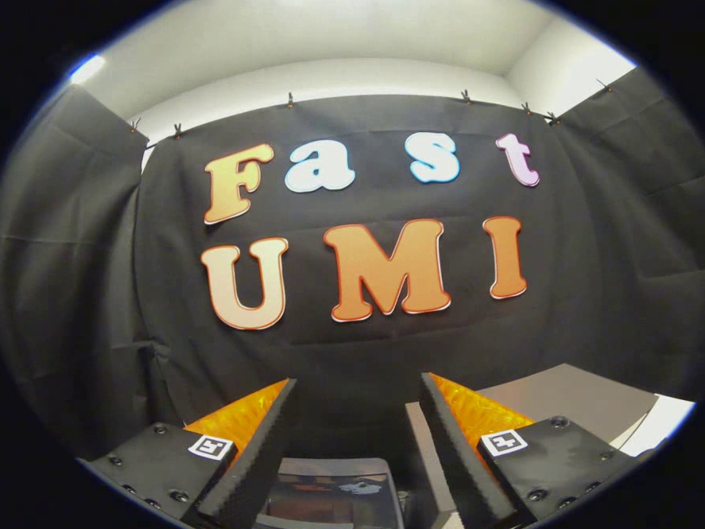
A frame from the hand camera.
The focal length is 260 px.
**Question:** Estimate depth: the black cloth wall @ (x=362, y=353). (in cm)
**Answer:** 77.3 cm

